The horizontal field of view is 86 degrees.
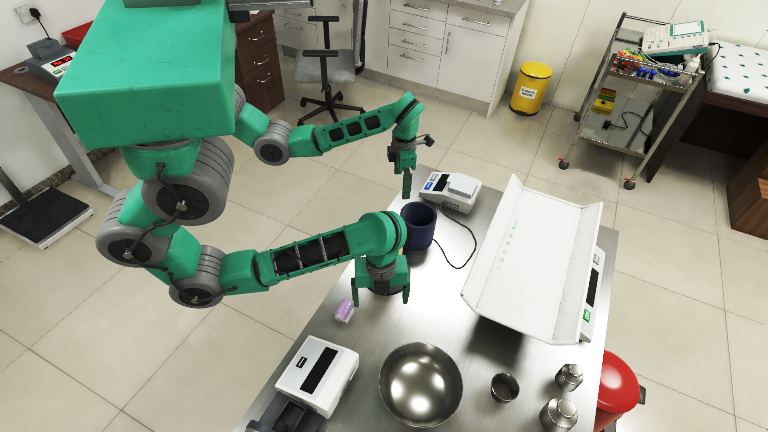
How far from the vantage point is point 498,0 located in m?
2.798

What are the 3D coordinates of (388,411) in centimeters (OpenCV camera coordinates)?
(1.1, 46.6, 98.5)

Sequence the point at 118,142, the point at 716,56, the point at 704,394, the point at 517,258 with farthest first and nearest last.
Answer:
1. the point at 716,56
2. the point at 704,394
3. the point at 517,258
4. the point at 118,142

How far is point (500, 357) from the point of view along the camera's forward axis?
108.9 cm

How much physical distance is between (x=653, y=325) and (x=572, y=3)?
230.7 cm

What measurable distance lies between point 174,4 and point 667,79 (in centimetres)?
266.4

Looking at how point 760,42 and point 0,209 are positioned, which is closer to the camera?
point 0,209

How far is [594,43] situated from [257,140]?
9.912ft

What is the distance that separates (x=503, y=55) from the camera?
9.852 ft

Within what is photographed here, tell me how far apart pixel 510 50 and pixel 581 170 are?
3.473ft

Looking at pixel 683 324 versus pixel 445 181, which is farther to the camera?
pixel 683 324

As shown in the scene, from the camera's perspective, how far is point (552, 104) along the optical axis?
3584 mm

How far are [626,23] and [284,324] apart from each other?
3.086 meters

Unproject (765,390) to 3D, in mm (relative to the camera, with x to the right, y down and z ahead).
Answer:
(1786, 817, 1934)

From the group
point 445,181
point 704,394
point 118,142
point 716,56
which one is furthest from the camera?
point 716,56

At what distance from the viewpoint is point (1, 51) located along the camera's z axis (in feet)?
7.117

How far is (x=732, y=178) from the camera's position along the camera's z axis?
287.9 centimetres

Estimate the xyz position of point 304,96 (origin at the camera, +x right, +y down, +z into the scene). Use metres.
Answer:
(-0.680, -1.022, 3.534)

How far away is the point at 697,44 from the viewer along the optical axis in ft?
7.886

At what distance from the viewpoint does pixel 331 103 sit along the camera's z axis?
10.631 ft

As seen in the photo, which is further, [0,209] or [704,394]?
[0,209]

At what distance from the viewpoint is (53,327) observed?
2.011m

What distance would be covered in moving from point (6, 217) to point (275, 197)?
1.502 meters
